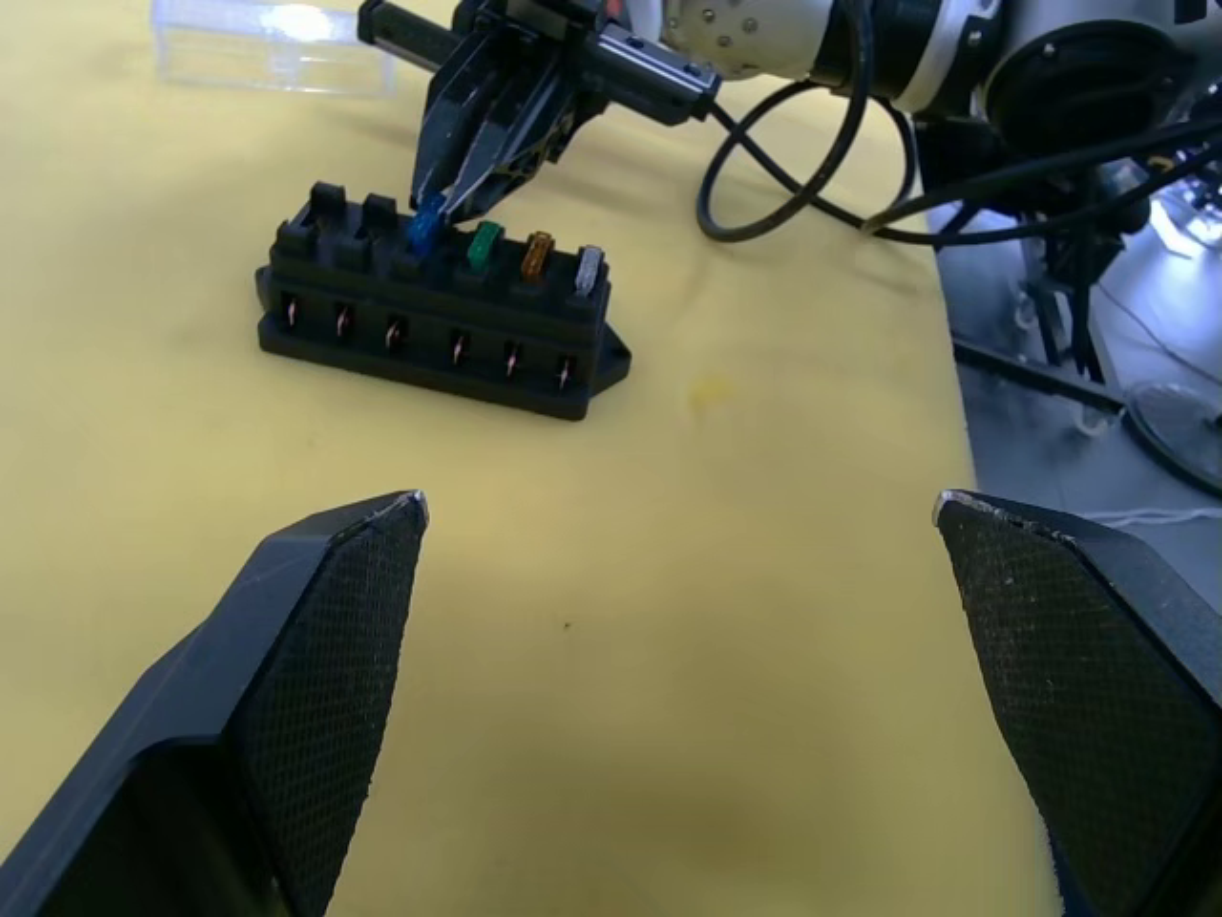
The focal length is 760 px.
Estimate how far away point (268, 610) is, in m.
0.067
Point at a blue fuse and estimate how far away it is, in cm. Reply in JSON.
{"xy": [426, 224], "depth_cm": 20.9}
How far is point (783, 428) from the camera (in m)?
0.238
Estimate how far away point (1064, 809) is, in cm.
7.4
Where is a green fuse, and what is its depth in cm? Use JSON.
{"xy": [489, 230], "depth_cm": 21.5}
